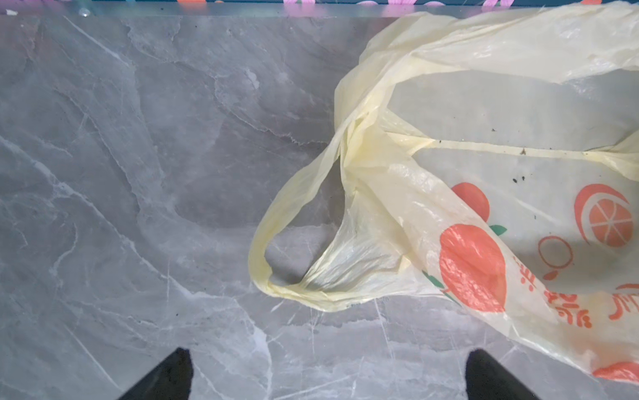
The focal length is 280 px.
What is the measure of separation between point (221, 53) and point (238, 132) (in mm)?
90

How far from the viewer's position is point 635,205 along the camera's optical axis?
0.877ft

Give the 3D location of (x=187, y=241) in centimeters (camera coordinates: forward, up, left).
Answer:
(24.7, -3.4, 11.3)

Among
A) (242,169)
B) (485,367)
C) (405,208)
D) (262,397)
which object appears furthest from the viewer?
(242,169)

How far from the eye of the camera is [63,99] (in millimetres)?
283

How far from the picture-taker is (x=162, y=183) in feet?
0.856

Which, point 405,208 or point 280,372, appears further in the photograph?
point 280,372

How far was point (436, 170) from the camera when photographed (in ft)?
0.892

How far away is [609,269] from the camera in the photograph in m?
0.248

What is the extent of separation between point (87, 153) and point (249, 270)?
0.182 m

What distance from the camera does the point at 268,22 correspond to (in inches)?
12.53

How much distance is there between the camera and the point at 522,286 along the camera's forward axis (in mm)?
180

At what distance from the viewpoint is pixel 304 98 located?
11.47 inches

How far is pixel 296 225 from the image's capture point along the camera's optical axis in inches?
9.98

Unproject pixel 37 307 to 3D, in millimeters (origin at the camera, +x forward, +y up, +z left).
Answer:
(231, -80, 221)

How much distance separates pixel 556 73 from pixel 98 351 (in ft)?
1.231

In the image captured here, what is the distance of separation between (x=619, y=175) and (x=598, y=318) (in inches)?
7.45

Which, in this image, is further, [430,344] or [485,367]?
[430,344]

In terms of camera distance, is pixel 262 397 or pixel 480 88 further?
pixel 480 88

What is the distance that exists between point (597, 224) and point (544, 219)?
0.053 metres

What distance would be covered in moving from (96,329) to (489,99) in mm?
415

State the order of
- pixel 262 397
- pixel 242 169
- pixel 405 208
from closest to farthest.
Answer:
pixel 405 208, pixel 262 397, pixel 242 169

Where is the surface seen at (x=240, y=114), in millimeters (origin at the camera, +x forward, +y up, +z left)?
(284, 79, 77)
